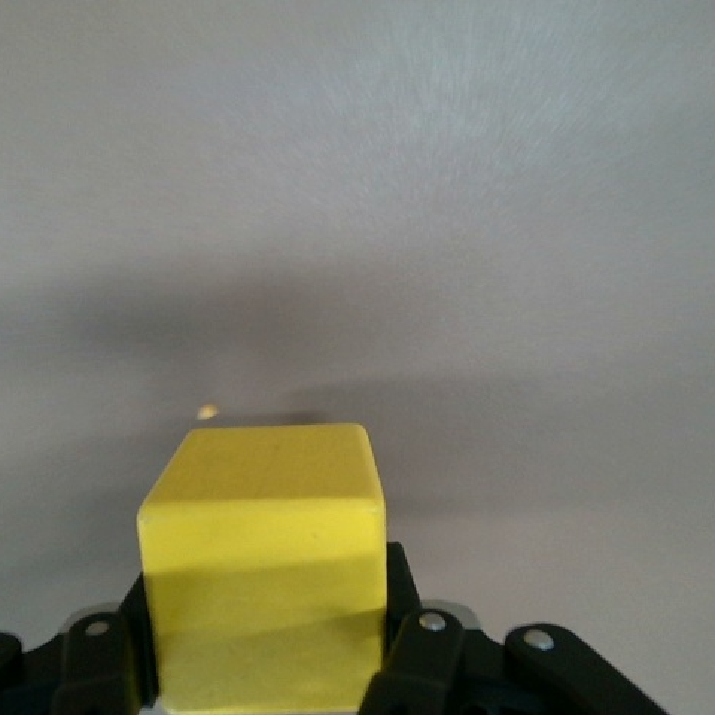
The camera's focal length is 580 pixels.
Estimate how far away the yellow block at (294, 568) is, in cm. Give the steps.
Real span ~ 5.0 cm
Opposite edges: (145, 573), (384, 566)
Span in the image = sqrt((384 - 145)**2 + (573 - 566)**2) = 239 px
Distance = focal length * real span / span in the image = 580 * 5.0 / 239 = 12.1 cm
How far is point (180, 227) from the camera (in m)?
0.17
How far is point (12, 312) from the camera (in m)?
0.17
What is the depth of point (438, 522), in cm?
18.7
